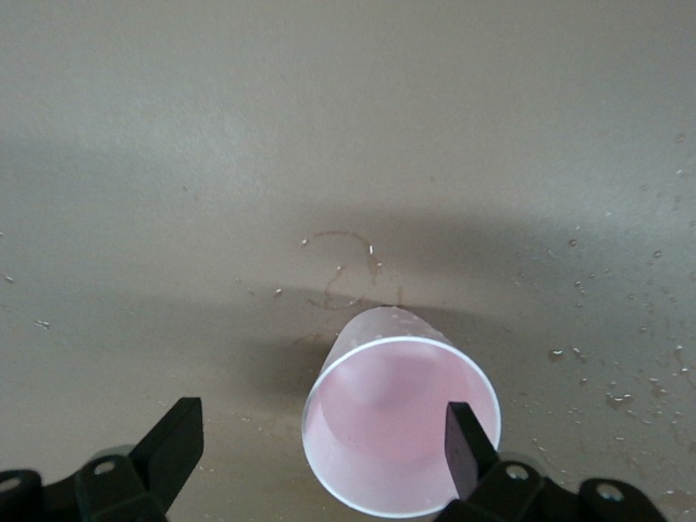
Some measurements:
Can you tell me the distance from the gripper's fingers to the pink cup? 9 centimetres
